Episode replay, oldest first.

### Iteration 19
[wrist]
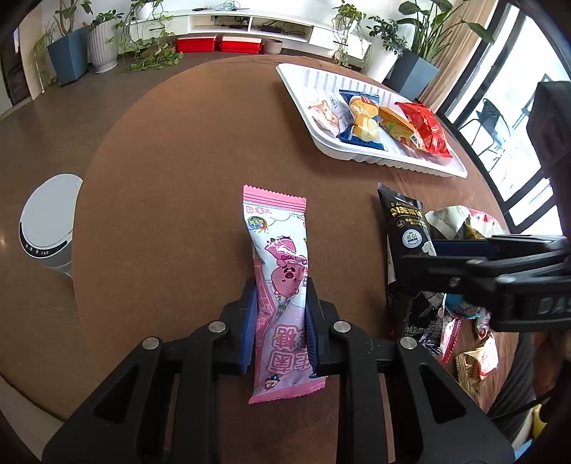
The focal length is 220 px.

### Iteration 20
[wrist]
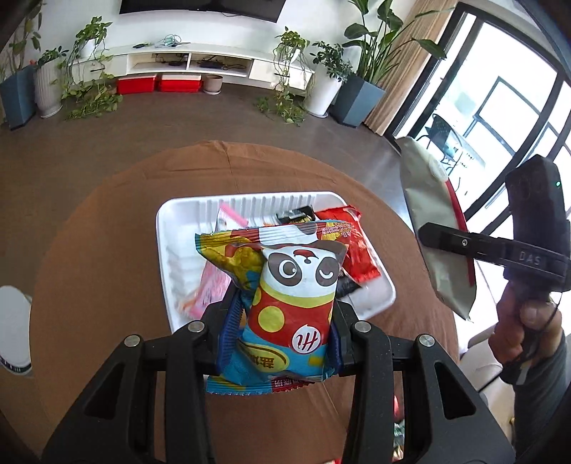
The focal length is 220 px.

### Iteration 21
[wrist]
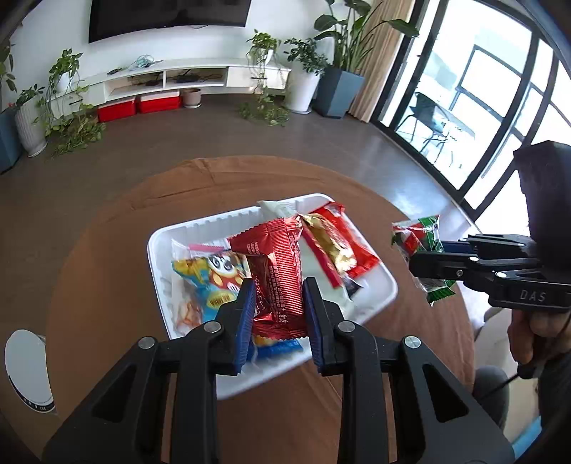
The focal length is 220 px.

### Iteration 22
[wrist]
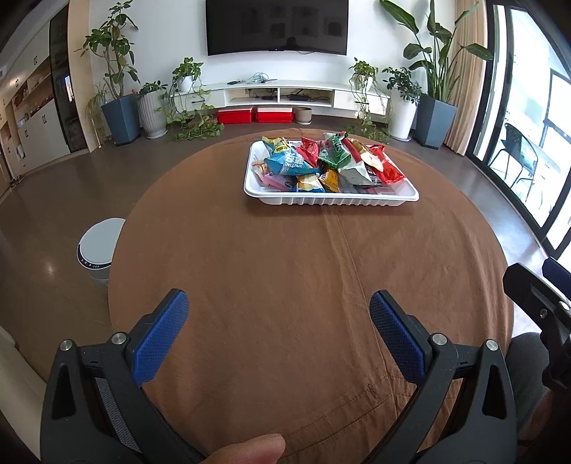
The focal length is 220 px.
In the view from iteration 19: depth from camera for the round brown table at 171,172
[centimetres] 16.4 cm.
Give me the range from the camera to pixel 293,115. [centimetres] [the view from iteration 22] 201.9 cm.
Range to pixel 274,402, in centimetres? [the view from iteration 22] 13.7 cm.
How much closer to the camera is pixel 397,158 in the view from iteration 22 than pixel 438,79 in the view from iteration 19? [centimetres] 113.5 cm.
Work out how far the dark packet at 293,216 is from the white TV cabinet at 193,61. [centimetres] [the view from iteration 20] 193.1 cm.
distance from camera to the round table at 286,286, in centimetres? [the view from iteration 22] 22.1 cm.
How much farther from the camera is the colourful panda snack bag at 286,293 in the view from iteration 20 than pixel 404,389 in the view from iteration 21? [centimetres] 3.3 cm.
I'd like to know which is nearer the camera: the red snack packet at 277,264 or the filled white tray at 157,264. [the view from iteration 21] The red snack packet.
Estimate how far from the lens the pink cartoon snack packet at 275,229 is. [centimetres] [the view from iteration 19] 11.5 cm.
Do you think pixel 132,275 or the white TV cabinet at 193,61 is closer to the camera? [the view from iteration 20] Pixel 132,275.
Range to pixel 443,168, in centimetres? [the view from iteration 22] 156.3 cm.
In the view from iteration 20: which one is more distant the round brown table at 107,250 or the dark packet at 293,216 The dark packet.
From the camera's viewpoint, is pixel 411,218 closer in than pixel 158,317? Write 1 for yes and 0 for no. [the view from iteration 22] 0
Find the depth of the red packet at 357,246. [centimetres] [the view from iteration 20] 29.8 cm.
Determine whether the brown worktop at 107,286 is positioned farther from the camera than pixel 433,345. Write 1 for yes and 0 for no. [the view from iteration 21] 0
